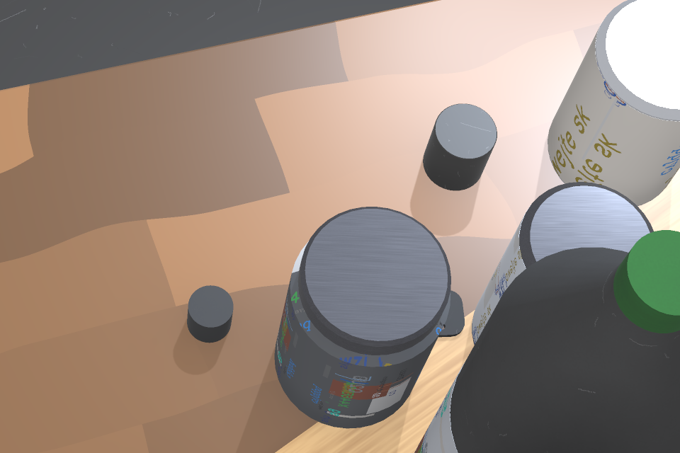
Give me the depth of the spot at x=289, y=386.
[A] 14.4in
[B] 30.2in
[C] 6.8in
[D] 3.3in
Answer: B
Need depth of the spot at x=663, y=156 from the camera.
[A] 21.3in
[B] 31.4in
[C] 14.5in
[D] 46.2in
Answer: B
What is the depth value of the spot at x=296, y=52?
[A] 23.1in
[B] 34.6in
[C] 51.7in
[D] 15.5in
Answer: B
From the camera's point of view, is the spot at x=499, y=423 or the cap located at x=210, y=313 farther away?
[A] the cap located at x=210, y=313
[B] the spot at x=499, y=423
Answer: A
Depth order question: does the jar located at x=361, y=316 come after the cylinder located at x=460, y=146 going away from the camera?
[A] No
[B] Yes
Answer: A
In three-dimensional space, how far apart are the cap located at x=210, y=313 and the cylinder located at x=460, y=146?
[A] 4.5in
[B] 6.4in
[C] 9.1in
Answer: B
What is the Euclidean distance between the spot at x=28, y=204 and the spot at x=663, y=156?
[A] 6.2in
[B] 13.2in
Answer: B
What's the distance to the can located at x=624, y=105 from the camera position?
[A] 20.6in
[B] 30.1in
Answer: B
